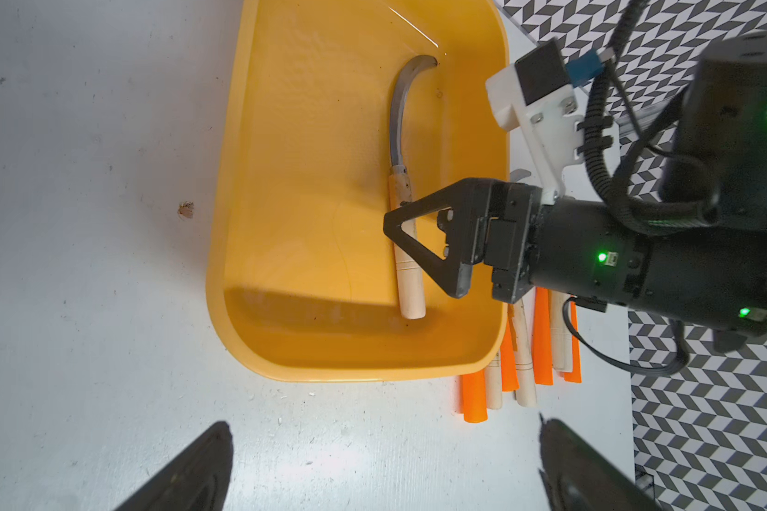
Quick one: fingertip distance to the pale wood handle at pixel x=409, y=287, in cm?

19 centimeters

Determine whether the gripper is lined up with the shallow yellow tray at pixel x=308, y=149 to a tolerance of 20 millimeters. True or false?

False

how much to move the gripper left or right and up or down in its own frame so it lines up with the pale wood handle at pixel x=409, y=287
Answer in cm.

4 centimeters to the right, 7 centimeters down

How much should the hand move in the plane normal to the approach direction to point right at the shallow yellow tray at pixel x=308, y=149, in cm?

4 centimeters to the left, 4 centimeters up

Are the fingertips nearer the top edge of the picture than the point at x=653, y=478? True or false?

True

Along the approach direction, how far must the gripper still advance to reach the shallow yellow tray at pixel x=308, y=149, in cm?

21 centimeters

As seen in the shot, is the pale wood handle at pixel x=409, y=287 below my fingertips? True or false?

False

